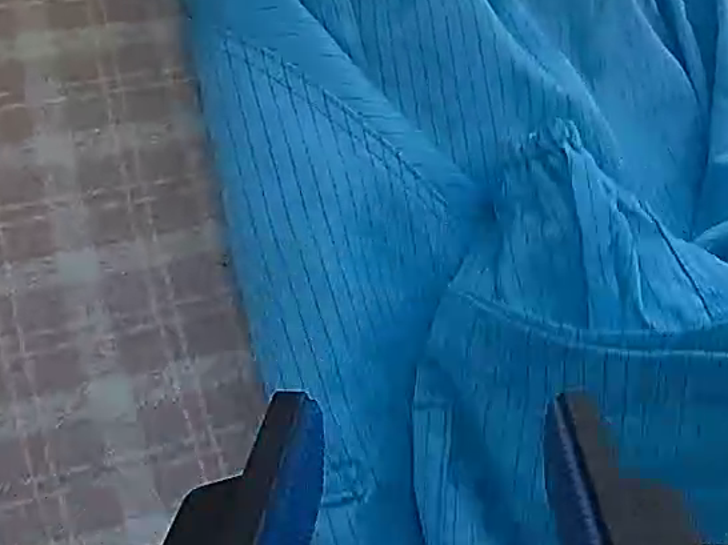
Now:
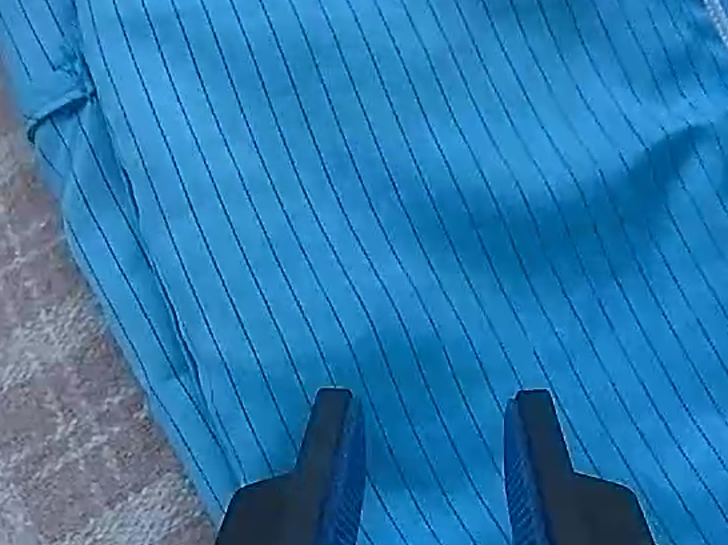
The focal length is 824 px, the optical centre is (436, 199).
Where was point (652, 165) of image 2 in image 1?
out of view
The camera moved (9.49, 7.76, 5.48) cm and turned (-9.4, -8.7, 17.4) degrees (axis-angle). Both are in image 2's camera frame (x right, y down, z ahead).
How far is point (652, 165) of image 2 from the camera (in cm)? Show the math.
Same point in image 1: out of view, so can't triangulate
Depth by eye ≈ 17.5 cm
